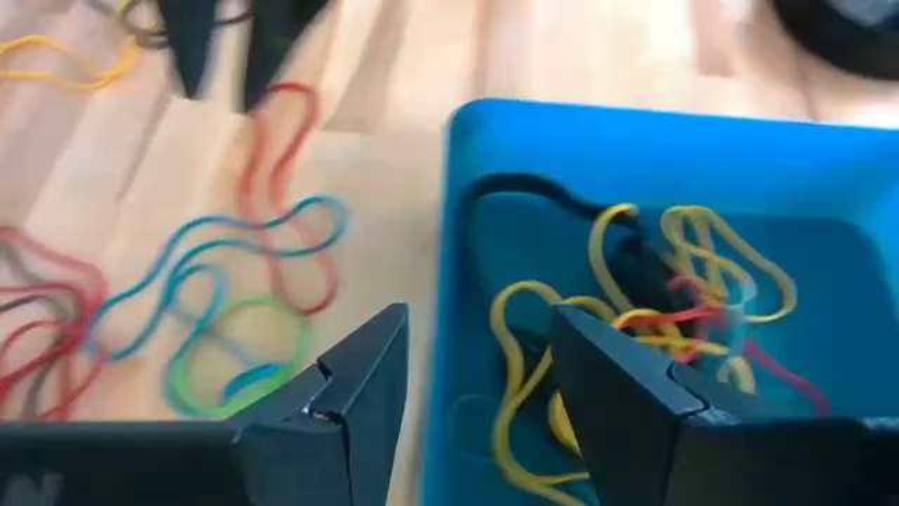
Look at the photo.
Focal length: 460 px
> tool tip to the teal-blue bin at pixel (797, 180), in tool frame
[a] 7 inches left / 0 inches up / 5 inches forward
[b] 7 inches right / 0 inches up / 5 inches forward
[b] 7 inches right / 0 inches up / 5 inches forward
